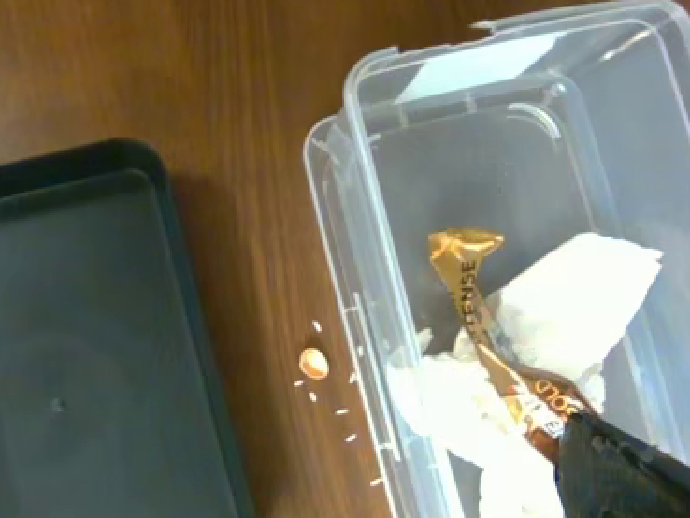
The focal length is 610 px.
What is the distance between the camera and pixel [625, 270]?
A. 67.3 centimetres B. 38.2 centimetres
B
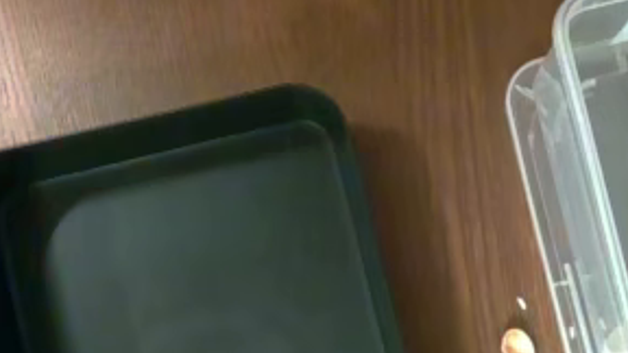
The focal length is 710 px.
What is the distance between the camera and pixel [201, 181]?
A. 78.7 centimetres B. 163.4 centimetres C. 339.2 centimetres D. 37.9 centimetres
D
